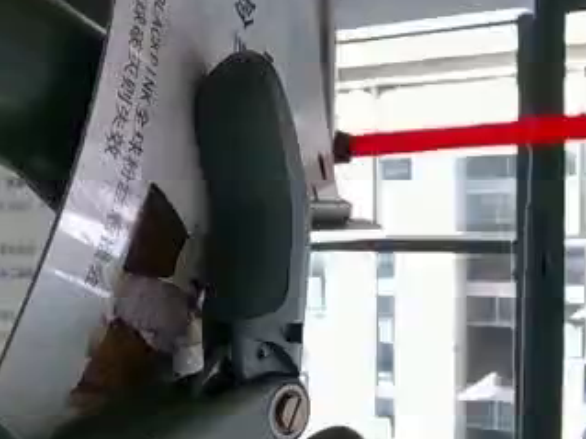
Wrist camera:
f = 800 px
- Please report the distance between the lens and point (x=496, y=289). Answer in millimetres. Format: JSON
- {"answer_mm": 3593}
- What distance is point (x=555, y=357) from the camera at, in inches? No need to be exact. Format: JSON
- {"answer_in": 136}
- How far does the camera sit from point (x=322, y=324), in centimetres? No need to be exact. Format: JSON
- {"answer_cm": 384}
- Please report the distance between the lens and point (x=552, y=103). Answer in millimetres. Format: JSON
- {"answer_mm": 3523}
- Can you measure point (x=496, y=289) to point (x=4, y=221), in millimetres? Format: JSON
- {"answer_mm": 2198}
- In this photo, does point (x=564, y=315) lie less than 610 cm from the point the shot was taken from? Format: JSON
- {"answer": true}
